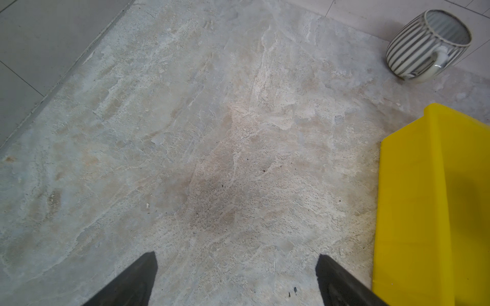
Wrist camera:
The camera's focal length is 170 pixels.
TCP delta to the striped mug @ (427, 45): 11.2 inches right, 4.4 inches up, 9.6 inches forward
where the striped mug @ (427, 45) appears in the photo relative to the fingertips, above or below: above
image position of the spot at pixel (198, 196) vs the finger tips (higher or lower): higher
